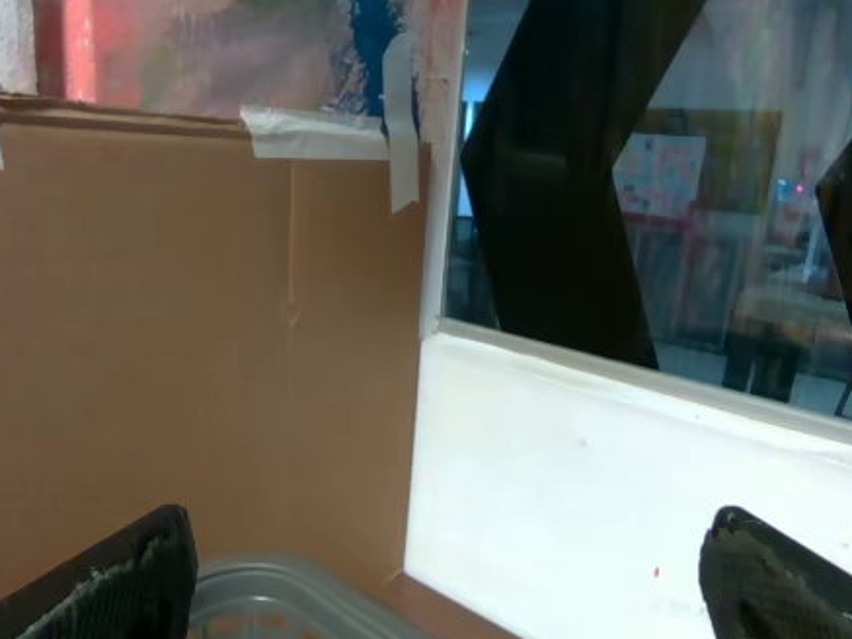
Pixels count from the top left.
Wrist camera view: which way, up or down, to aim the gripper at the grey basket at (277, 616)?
Down.
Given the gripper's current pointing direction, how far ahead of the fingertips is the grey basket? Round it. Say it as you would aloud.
Twenty-six centimetres.
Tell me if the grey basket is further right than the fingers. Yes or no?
No.
